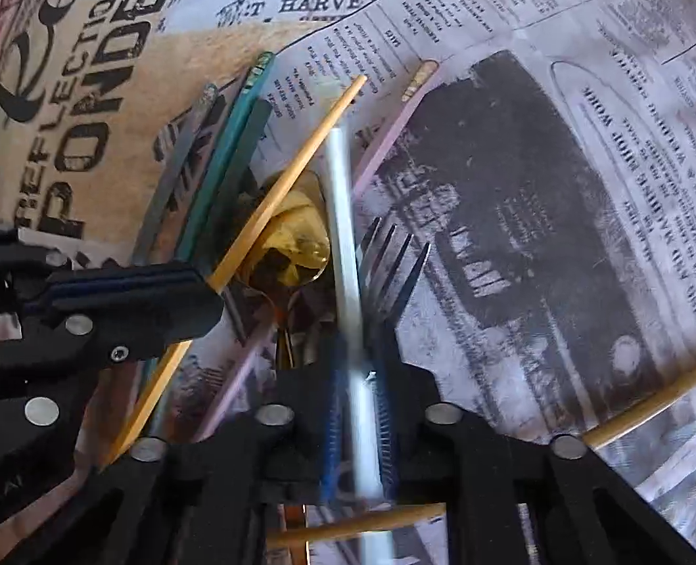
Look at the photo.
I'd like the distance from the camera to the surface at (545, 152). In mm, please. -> ~127 millimetres
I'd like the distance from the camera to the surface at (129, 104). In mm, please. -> ~162 millimetres
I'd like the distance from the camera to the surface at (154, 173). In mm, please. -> ~155 millimetres
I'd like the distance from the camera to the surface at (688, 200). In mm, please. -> ~115 millimetres
